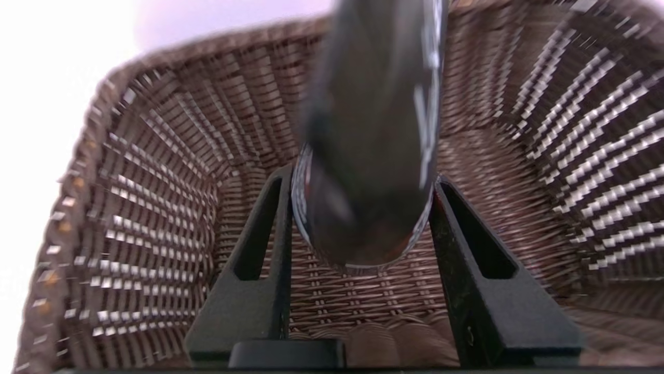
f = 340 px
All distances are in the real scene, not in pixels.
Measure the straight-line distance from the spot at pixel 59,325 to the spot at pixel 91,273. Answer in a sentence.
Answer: The direct distance between the spot at pixel 59,325 and the spot at pixel 91,273 works out to 1.0 inches.
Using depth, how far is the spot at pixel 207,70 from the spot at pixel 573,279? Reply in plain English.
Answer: Straight-line distance, the spot at pixel 207,70 to the spot at pixel 573,279: 10.0 inches.
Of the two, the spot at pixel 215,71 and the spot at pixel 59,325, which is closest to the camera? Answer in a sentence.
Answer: Of the spot at pixel 59,325 and the spot at pixel 215,71, the one nearer the lens is the spot at pixel 59,325.
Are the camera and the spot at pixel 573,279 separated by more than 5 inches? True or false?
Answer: True.
